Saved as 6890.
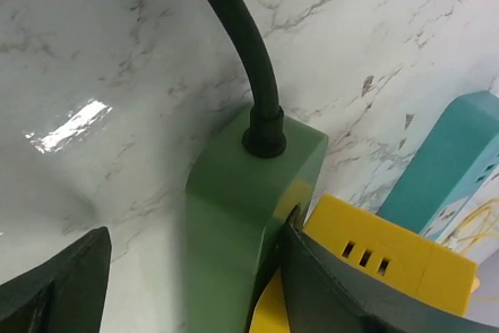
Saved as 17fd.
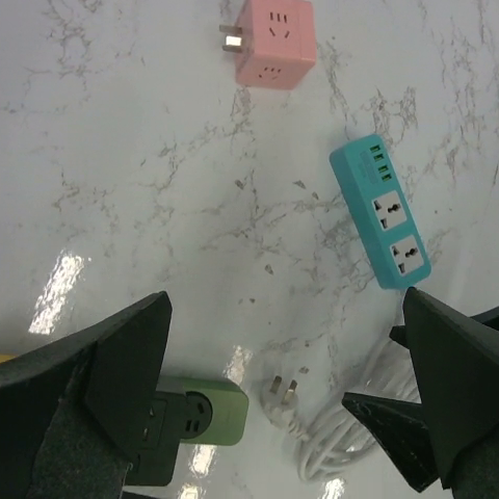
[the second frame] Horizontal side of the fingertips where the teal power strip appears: right
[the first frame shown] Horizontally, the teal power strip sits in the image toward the right.
